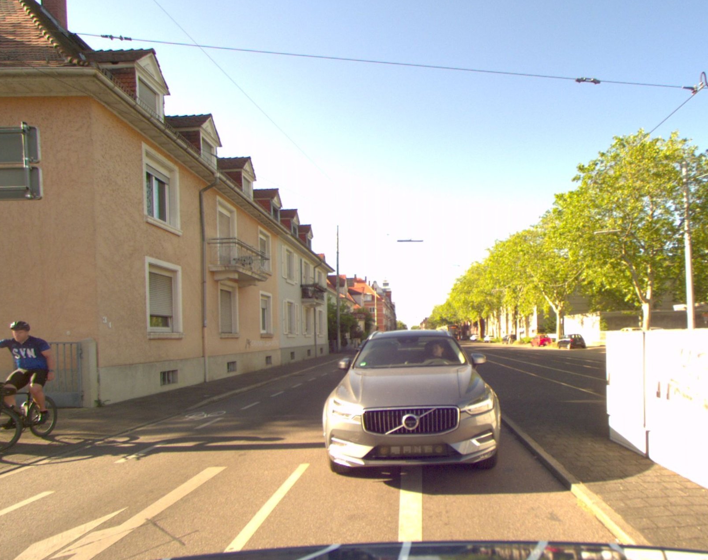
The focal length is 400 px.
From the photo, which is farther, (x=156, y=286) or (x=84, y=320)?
(x=156, y=286)

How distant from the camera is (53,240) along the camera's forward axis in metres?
10.5

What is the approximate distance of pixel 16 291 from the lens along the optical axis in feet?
34.2

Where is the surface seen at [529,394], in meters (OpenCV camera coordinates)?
(4.39, 2.82, 9.20)

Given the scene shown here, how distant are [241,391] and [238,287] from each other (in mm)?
5970

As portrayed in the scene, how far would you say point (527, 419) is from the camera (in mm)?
6631

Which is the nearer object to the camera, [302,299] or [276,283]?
[276,283]

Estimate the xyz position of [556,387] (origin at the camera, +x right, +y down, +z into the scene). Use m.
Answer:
(5.55, 2.91, 10.03)

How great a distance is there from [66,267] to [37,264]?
660 millimetres

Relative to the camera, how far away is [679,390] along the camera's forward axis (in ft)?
10.7

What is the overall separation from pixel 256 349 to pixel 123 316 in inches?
339

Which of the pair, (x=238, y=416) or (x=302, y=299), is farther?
(x=302, y=299)

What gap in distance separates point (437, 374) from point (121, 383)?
29.1 feet

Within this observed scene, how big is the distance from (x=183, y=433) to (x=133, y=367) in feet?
13.9

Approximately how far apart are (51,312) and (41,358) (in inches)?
145

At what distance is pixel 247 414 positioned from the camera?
9.33 m

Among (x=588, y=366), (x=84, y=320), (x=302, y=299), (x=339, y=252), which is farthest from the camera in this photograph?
(x=339, y=252)

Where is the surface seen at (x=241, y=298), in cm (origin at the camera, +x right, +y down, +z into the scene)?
(-465, 92, 1812)

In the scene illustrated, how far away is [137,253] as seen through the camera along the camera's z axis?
1194 cm

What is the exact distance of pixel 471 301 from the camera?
74771mm

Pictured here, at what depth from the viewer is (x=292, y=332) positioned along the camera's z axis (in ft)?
84.0

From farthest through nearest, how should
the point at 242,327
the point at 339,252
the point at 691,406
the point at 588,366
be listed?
the point at 339,252 → the point at 242,327 → the point at 588,366 → the point at 691,406

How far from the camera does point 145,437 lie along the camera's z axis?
25.0ft
